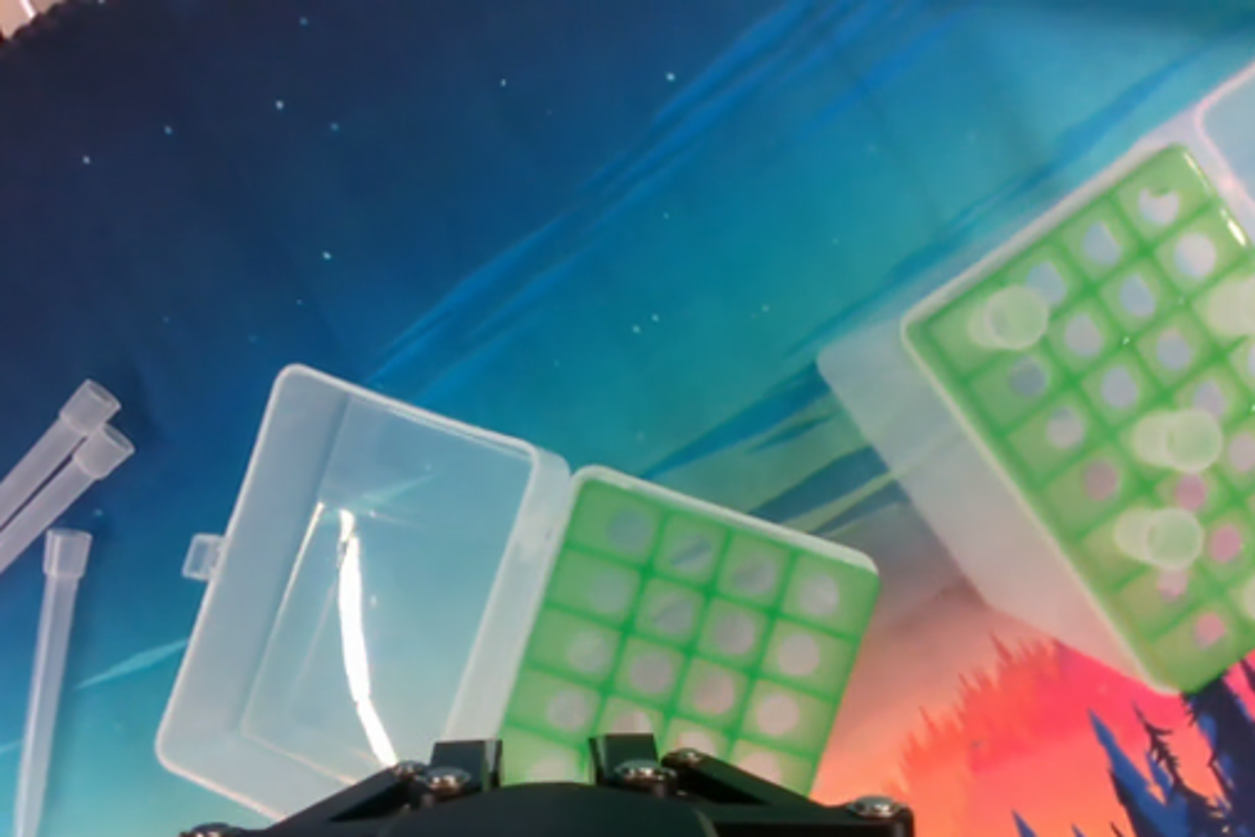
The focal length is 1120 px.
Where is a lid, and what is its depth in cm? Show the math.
Pixel: (382, 553)
Opposite edges: (188, 557), (469, 653)
Apparent size = √((469 − 188)² + (653 − 557)²) = 297 px
Real size ≈ 11.4 cm
Distance = focal length × real size ÷ apparent size = 1120 × 11.4 ÷ 297 = 43.0 cm
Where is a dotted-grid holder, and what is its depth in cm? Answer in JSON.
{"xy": [1147, 251], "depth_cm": 29.3}
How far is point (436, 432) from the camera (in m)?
0.427
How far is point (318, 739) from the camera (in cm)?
43.1
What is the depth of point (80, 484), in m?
0.428
